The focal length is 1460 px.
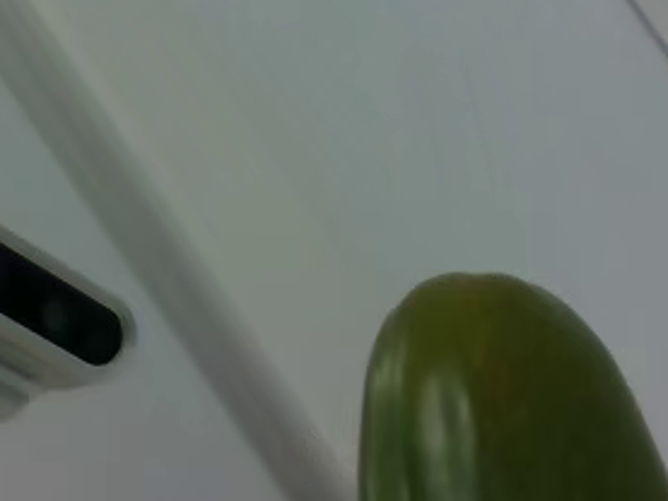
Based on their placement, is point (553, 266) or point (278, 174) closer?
point (553, 266)

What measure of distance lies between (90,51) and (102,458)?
38.4cm

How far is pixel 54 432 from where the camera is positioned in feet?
4.16

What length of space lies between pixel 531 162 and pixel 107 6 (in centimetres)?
42.9

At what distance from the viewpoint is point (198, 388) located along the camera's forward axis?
1274 millimetres

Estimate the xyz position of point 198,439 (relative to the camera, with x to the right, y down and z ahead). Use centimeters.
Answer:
(-11.7, 16.4, 127.5)

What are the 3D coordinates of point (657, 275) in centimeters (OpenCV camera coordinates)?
(13.6, 1.0, 63.2)

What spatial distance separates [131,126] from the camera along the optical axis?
110.6 centimetres

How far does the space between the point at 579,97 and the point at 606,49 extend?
1.45 inches

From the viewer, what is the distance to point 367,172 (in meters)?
0.79

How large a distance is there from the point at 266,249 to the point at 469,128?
1.160 ft

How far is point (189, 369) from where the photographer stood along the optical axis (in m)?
1.27

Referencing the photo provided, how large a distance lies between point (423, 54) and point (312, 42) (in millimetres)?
99

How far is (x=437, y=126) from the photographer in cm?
70.2

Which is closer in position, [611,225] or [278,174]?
[611,225]

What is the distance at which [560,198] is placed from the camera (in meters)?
0.66

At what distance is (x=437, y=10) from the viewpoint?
64.2cm

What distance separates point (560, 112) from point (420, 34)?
84mm

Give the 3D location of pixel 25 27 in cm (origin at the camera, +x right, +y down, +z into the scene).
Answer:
(-25.1, -18.2, 116.9)

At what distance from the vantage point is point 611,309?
26.76 inches
